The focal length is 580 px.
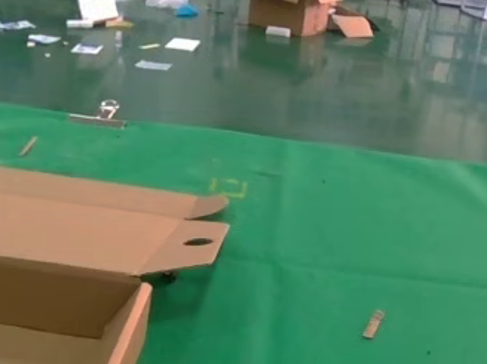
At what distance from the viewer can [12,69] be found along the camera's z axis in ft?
10.072

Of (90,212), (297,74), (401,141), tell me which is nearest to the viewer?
(90,212)

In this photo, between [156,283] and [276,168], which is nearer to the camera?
[156,283]

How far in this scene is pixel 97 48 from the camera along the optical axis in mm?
3464

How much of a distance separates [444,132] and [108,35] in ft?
7.056

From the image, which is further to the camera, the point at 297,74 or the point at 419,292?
the point at 297,74

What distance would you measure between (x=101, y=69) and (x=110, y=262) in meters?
2.932

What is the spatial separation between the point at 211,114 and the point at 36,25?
1.659 meters

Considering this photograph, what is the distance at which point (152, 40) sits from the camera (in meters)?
3.716

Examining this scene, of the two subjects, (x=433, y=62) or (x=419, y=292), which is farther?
(x=433, y=62)

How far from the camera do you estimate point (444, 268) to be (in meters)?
0.523

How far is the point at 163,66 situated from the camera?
3330mm

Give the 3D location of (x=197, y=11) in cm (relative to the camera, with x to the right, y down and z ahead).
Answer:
(-35.9, -132.0, 444.1)

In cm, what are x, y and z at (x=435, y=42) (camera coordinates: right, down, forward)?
(144.6, -105.5, 428.4)

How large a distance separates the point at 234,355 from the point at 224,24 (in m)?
4.008

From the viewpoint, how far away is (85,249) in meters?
0.431

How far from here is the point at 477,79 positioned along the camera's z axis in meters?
3.636

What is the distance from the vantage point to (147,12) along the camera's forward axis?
168.09 inches

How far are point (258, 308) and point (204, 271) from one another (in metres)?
0.063

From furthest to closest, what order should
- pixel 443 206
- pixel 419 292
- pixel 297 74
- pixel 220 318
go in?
pixel 297 74 → pixel 443 206 → pixel 419 292 → pixel 220 318

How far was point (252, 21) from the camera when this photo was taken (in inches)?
166.49

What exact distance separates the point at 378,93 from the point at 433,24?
180.4 cm

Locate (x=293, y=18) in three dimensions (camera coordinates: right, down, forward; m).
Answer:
(0.355, -1.169, 4.093)
